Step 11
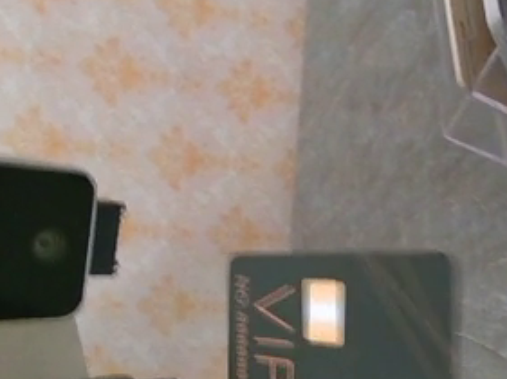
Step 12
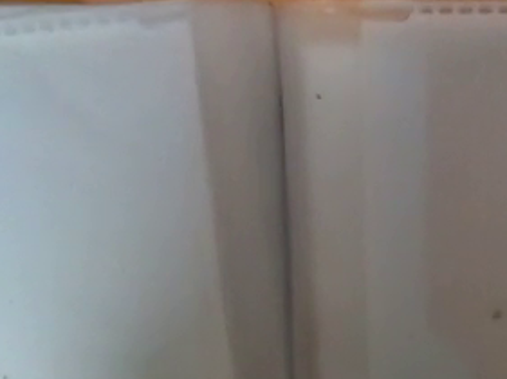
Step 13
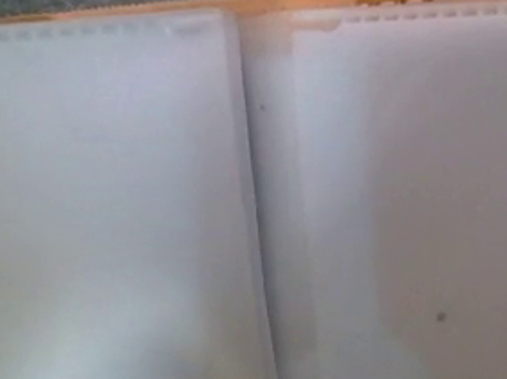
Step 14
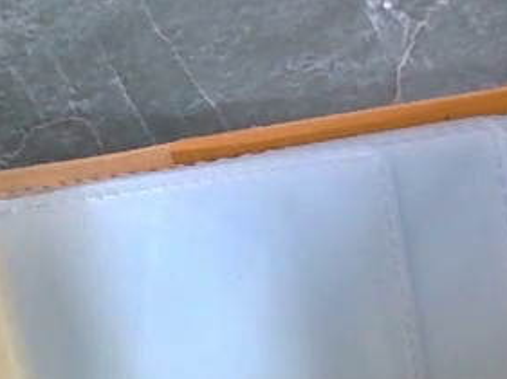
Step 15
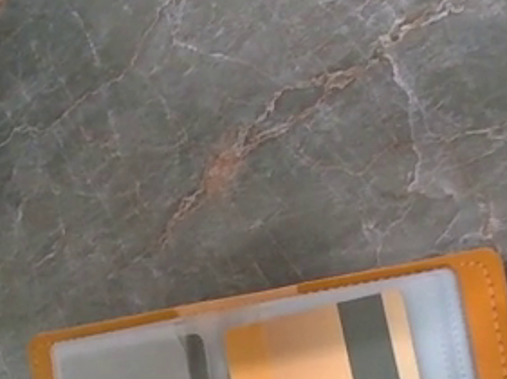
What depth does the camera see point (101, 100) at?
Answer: 24.9 cm
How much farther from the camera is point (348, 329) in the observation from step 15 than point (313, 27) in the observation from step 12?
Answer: 10.9 cm
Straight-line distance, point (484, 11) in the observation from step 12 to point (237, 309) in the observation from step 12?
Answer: 4.3 cm
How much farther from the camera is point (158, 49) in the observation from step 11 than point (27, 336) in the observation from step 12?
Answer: 61.1 cm
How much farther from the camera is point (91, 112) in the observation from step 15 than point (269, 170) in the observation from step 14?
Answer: 16.7 cm
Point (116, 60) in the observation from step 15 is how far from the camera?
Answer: 24.8 cm
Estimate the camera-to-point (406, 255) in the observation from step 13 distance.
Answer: 7.8 cm
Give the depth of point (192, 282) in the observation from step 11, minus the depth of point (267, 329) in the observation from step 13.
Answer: 61.4 cm
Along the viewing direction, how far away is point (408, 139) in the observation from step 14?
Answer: 7.7 cm
